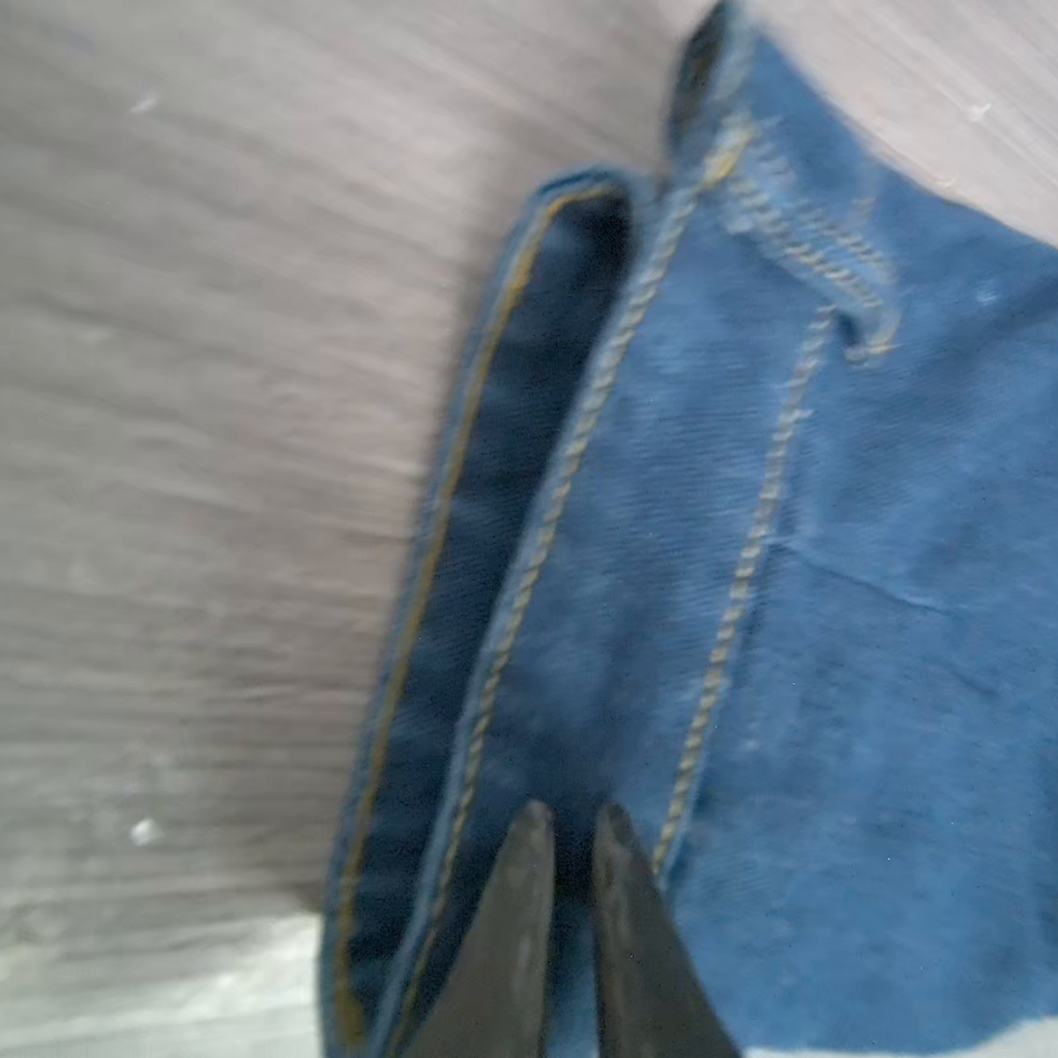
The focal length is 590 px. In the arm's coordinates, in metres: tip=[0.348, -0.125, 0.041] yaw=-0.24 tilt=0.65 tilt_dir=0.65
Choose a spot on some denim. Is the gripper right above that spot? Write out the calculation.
Denim: pixel (901, 563)
Spot straight below the gripper: (555, 844)
Gap right in the image ~ 0.085 m
Gap up in the image ~ 0.040 m
Image right, in the arm's axes = (cos(yaw), sin(yaw)) = (cos(-0.24), sin(-0.24)) = (0.971, -0.238)
Image up, in the arm's axes = (-sin(yaw), cos(yaw)) = (0.238, 0.971)
Move = gap right * image right + gap up * image up = 0.085 * (0.971, -0.238) + 0.040 * (0.238, 0.971) = (0.092, 0.019) m
Target = tip + move = (0.348, -0.125) + (0.092, 0.019) = (0.440, -0.106) m
Distance to move = sqrt(0.092**2 + 0.019**2) = 0.094 m
Lined up (within 0.02 m)? 0.094 >= 0.02, so no
